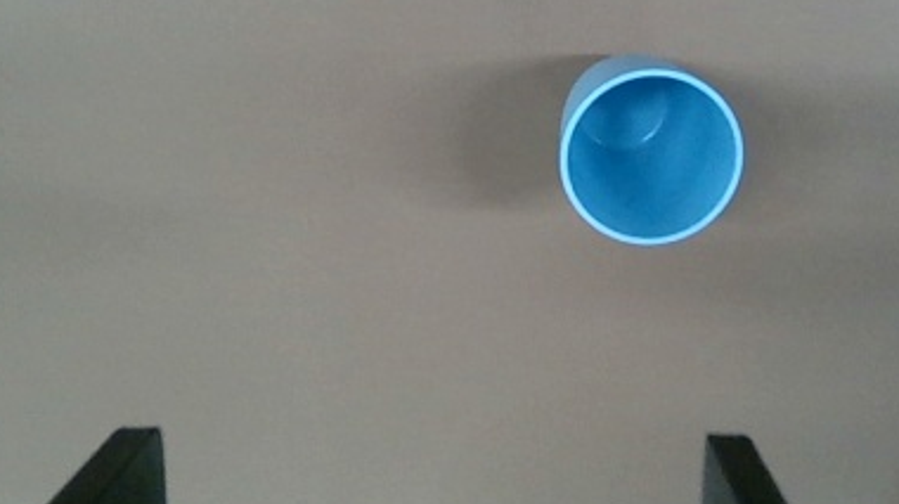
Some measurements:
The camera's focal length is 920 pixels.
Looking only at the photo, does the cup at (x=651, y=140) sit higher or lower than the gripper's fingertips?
Higher.
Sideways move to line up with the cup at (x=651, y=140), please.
93 mm right.
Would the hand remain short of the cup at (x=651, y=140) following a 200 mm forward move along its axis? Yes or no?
Yes.
